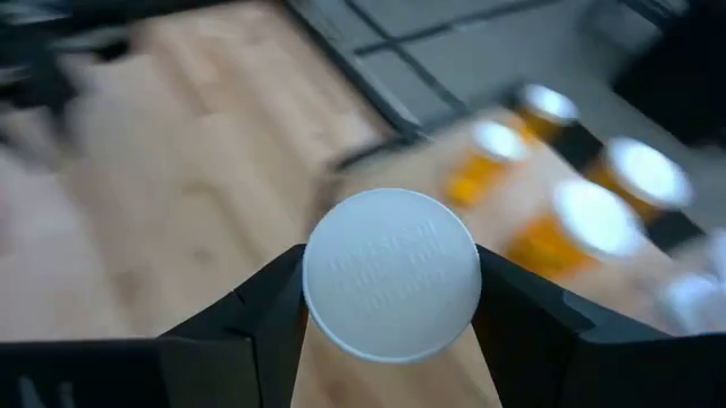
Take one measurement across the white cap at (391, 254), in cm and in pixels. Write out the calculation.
Actual size ≈ 4.3 cm
Edges: (391, 188), (391, 363)
Size in pixels = 363 - 188 = 175 px
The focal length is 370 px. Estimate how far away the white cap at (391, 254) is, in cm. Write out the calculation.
Distance = focal length · actual size / size in pixels = 370 · 4.3 / 175 = 9.1 cm
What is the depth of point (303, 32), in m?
0.563
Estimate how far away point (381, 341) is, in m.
0.085
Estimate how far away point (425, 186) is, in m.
0.263
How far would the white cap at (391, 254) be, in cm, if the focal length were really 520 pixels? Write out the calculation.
Distance = focal length · actual size / size in pixels = 520 · 4.3 / 175 = 12.8 cm
